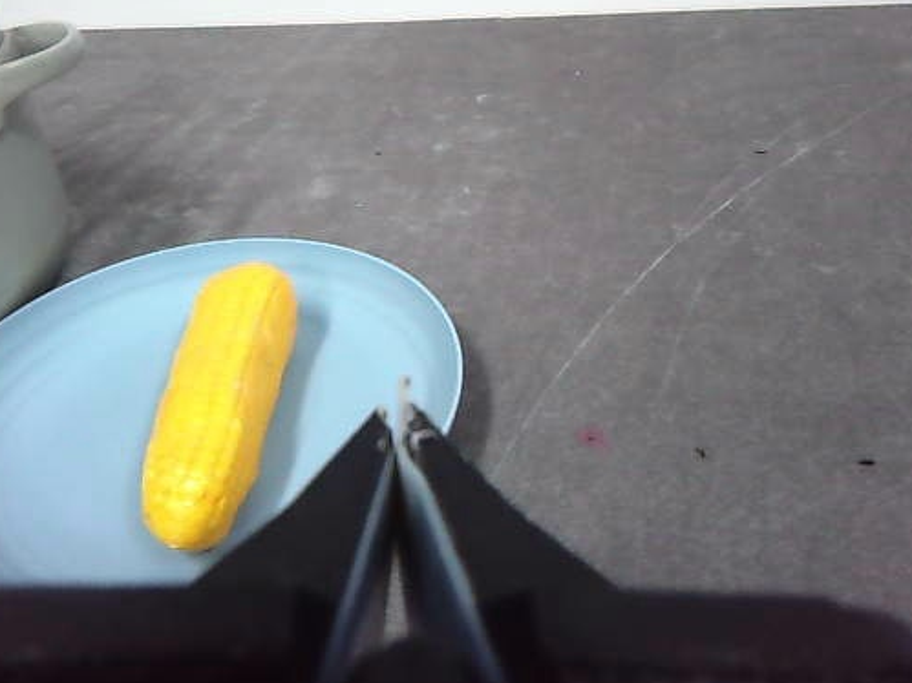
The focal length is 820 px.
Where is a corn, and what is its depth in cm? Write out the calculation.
Pixel: (214, 409)
Edges: (165, 390), (269, 419)
Apparent size = √((269 − 165)² + (419 − 390)²) = 108 px
Actual size ≈ 3.7 cm
Depth = focal length × actual size ÷ apparent size = 820 × 3.7 ÷ 108 = 28.1 cm
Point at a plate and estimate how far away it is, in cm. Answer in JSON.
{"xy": [21, 455], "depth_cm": 30.4}
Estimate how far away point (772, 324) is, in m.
0.343
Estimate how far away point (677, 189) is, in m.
0.448
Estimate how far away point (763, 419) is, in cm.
29.8
